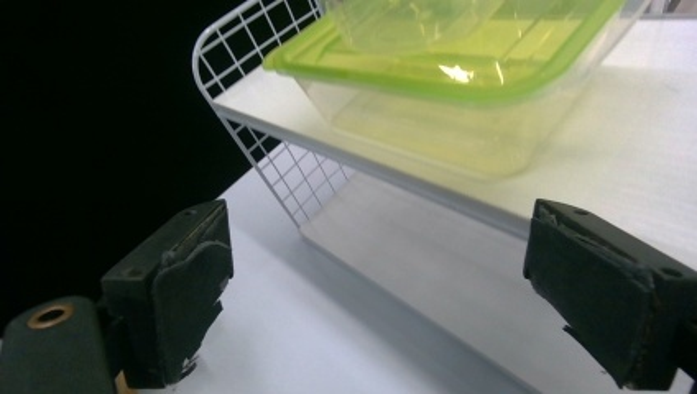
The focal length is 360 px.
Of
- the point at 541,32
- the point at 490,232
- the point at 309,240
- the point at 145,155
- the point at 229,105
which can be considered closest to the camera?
the point at 541,32

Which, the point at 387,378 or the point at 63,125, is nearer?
the point at 387,378

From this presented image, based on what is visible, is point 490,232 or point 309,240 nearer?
point 490,232

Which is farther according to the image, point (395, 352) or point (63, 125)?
point (63, 125)

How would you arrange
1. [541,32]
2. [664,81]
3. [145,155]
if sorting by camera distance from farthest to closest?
[145,155] > [664,81] > [541,32]

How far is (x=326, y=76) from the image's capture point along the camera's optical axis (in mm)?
158

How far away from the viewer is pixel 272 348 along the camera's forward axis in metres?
0.363

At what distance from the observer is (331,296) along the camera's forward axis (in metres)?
0.380

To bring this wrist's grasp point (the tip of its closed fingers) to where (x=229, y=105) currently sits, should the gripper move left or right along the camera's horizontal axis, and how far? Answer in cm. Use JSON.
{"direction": "left", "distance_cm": 10.9}

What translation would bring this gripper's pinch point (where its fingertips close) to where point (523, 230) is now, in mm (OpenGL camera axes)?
(57, -6, -22)

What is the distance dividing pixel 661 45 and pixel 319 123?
17.9cm

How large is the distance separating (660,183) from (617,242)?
0.259 ft

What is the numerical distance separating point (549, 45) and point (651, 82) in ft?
0.244

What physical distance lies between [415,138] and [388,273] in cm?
20.7

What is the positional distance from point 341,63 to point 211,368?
0.345 metres

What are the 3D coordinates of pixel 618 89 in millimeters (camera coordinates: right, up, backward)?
(121, 48, -158)

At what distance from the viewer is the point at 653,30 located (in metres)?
0.177

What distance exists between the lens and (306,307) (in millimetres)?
381

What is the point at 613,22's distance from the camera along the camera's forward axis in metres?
0.122

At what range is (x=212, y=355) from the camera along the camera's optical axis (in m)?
0.383

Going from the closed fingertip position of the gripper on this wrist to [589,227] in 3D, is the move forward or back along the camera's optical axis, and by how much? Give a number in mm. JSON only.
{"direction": "back", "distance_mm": 37}

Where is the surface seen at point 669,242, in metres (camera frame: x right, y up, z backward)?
(0.100, -0.014, -0.110)

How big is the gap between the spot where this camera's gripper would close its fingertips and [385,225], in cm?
28.9

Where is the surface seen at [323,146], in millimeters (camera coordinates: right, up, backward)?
(-15, 30, -215)

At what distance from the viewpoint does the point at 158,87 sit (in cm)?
78.2

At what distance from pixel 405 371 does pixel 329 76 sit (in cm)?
25.6

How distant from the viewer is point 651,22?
18.2 centimetres
